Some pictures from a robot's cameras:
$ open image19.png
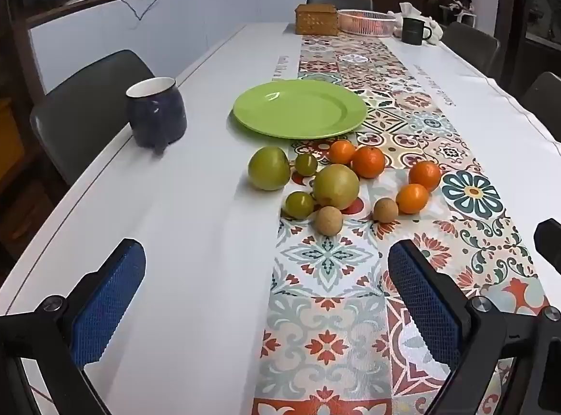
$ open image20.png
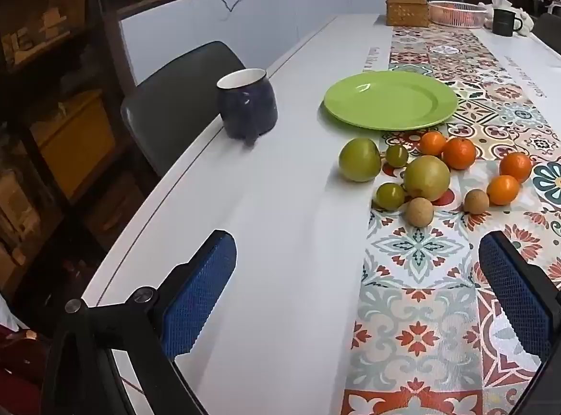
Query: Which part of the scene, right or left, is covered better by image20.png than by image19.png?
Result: left
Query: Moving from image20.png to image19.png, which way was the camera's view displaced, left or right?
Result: right
